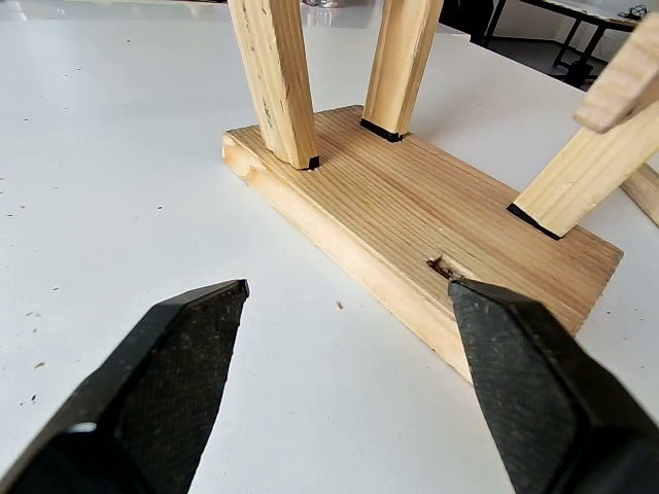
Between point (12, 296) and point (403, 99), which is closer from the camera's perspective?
point (12, 296)

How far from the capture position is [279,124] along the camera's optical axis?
0.196 meters

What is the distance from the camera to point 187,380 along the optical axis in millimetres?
66

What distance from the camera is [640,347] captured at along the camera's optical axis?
0.620 ft

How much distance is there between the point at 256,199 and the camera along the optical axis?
0.228m

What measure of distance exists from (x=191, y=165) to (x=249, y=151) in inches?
2.28

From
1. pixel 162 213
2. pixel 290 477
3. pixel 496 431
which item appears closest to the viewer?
pixel 496 431

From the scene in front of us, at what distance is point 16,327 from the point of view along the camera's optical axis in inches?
5.38

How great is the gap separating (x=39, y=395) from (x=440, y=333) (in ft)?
0.562

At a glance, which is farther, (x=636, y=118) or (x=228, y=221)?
(x=228, y=221)

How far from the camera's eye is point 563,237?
0.202 metres

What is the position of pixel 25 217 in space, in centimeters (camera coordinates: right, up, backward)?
(-18.3, 2.9, -18.0)

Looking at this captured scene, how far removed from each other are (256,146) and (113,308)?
13.8 cm

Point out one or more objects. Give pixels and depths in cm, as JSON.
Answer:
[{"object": "upright legs", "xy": [276, 72], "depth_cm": 17.4}]

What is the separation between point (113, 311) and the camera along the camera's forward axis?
5.90 inches

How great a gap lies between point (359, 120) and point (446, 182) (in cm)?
10.5

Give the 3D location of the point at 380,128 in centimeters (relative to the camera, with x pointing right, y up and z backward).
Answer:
(3.6, 11.8, -26.4)

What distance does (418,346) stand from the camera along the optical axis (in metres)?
0.164
